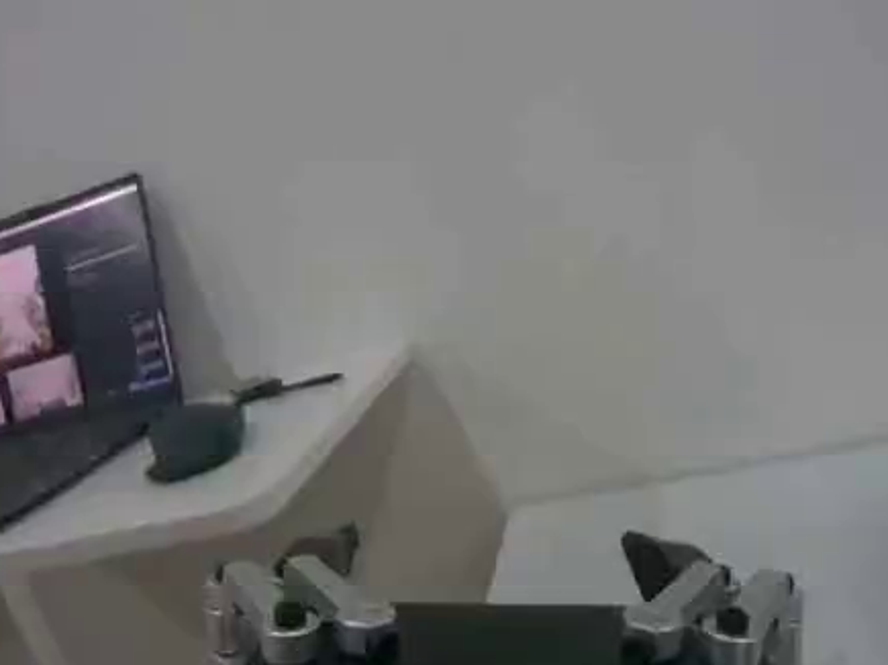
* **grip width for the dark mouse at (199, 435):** 0.059 m
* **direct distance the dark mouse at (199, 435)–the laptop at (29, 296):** 0.407 m
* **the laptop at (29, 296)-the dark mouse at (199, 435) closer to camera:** the dark mouse
